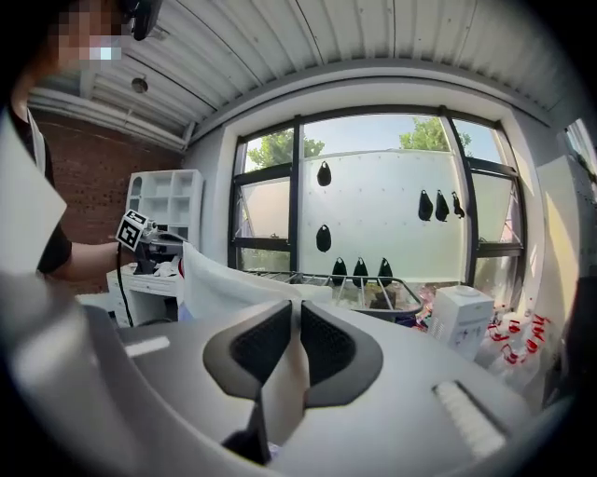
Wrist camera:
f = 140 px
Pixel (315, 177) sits 1.4 m from the camera.
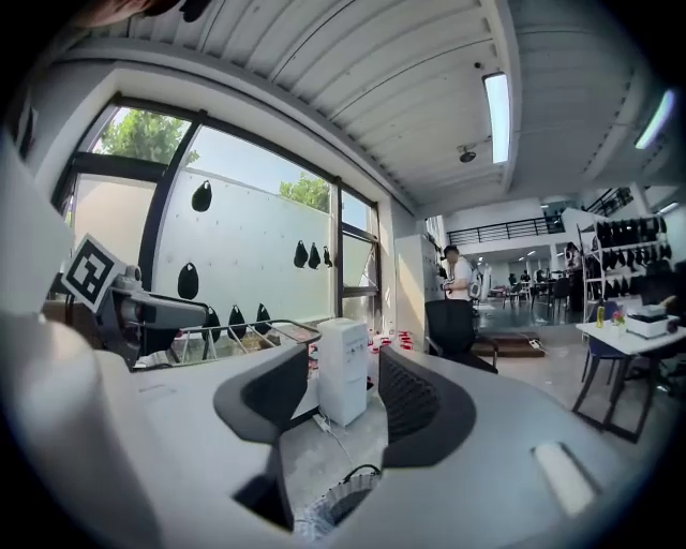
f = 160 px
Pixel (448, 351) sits 1.3 m from the camera.
